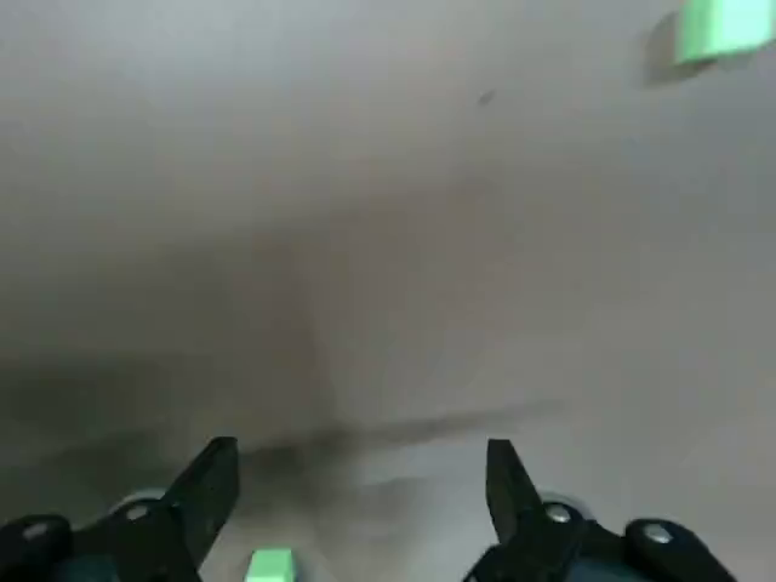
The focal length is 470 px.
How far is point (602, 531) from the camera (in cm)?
10.1
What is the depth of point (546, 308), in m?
0.213
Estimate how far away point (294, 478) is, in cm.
24.2
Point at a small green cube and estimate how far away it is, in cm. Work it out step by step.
Pixel: (270, 564)
Edges: (250, 565), (294, 565)
Size in the image = 294 - 250 = 44 px
True size: about 2.3 cm
Distance from the camera = focal length * true size / size in the image = 470 * 2.3 / 44 = 24.6 cm
